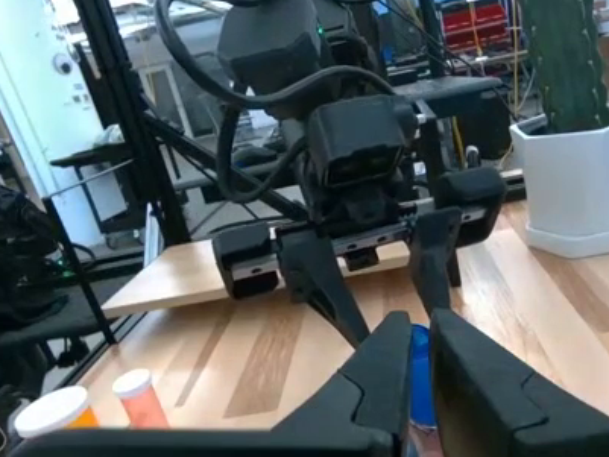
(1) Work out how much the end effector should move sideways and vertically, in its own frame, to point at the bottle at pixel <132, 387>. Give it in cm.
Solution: Left: 19.2 centimetres, down: 17.5 centimetres.
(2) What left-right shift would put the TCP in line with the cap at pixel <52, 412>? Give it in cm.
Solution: Left: 24.0 centimetres.
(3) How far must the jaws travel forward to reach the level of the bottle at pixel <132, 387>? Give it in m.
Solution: Around 0.214 metres.
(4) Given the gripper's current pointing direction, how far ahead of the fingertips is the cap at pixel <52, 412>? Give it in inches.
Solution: Around 7.4 inches.
